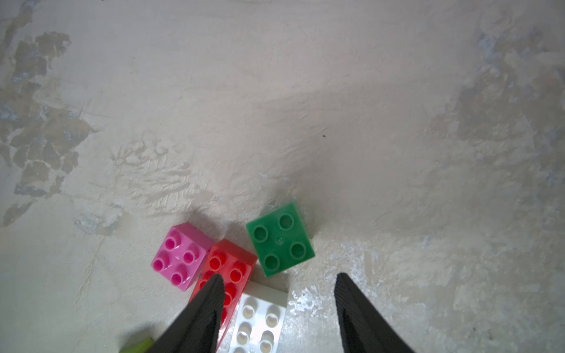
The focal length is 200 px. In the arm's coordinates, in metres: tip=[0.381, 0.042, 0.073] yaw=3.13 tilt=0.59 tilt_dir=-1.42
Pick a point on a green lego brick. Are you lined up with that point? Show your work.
Green lego brick: at (277, 232)
Going straight down, the gripper lands at: (284, 272)
Gap right in the picture ≈ -0.004 m
Gap up in the picture ≈ 0.022 m
Picture right, in the arm's axes = (cos(yaw), sin(yaw)) = (cos(3.13), sin(3.13)) = (-1.000, 0.012)
Picture up, in the arm's axes = (-sin(yaw), cos(yaw)) = (-0.012, -1.000)
Move = gap right × picture right + gap up × picture up = -0.004 × (-1.000, 0.012) + 0.022 × (-0.012, -1.000) = (0.004, -0.022) m
Target = tip + move = (0.381, 0.042) + (0.004, -0.022) = (0.385, 0.020) m
Distance to move = √(0.004² + (-0.022)²) = 0.022 m
Lined up (within 0.02 m)? 0.022 ≥ 0.02, so no
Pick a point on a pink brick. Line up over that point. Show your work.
Pink brick: at (185, 248)
Going straight down, the gripper lands at: (284, 272)
Gap right in the picture ≈ -0.073 m
Gap up in the picture ≈ 0.006 m
Picture right, in the arm's axes = (cos(yaw), sin(yaw)) = (cos(3.13), sin(3.13)) = (-1.000, 0.012)
Picture up, in the arm's axes = (-sin(yaw), cos(yaw)) = (-0.012, -1.000)
Move = gap right × picture right + gap up × picture up = -0.073 × (-1.000, 0.012) + 0.006 × (-0.012, -1.000) = (0.073, -0.007) m
Target = tip + move = (0.381, 0.042) + (0.073, -0.007) = (0.454, 0.035) m
Distance to move = √(0.073² + (-0.007)²) = 0.073 m
Lined up already (within 0.02 m)? 0.073 ≥ 0.02, so no
